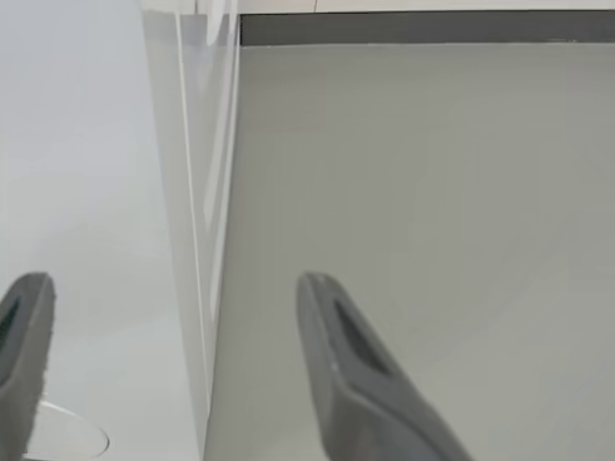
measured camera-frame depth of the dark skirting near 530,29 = 84.4 centimetres
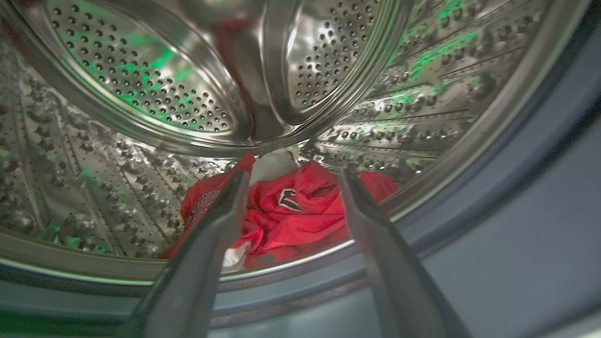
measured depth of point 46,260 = 12.8 centimetres
